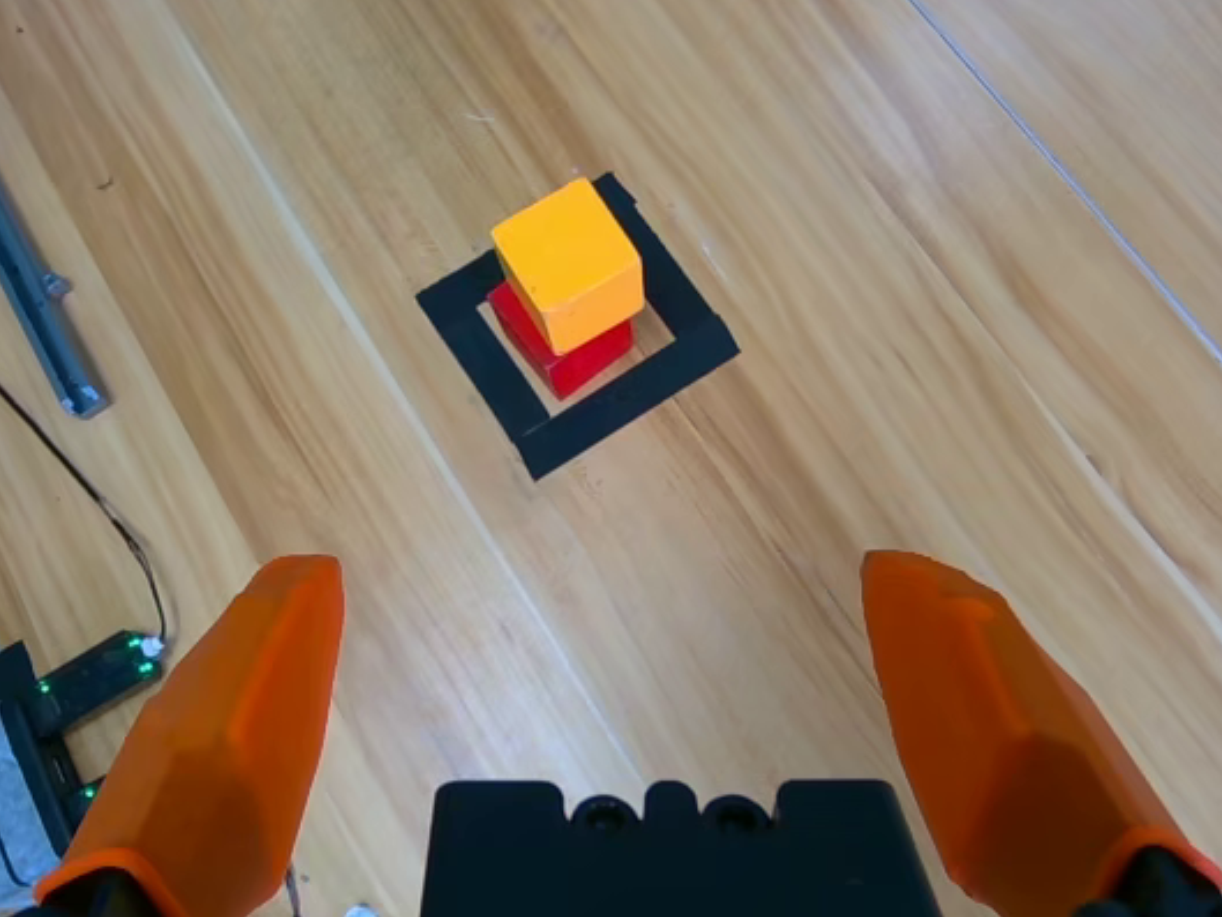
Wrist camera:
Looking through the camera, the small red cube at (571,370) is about 367 millimetres away.
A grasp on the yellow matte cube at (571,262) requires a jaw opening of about 41 millimetres.
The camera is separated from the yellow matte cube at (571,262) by 307 millimetres.
